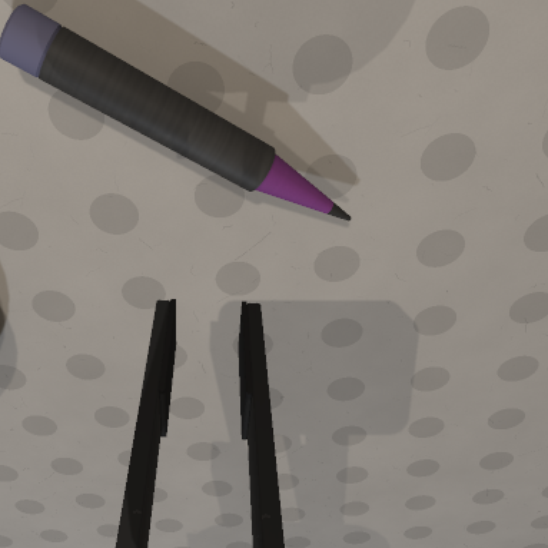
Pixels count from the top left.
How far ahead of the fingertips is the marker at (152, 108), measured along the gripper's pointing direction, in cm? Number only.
5.3
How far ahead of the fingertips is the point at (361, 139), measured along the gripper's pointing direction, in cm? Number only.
7.2
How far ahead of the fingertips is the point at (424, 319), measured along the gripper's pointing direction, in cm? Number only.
7.5
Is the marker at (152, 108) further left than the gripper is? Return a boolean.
true
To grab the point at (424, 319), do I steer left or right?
right
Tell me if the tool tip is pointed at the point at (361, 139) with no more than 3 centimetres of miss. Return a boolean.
false
